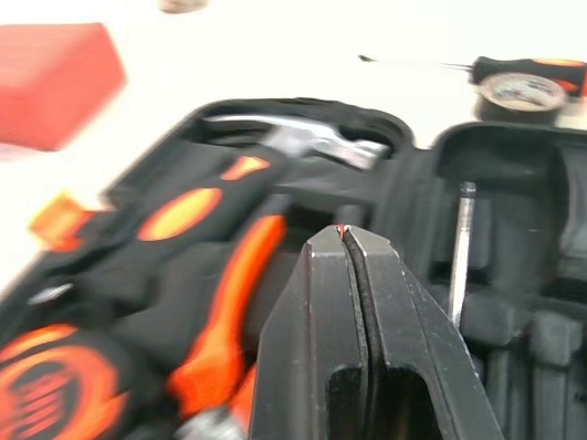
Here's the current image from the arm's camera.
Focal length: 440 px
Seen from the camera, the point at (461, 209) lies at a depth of 0.198 m.
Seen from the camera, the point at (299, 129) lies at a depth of 0.252 m.
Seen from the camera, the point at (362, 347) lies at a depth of 0.060 m.
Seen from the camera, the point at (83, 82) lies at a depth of 0.345 m.
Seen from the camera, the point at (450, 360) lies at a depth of 0.060 m.
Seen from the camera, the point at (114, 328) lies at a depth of 0.169 m.
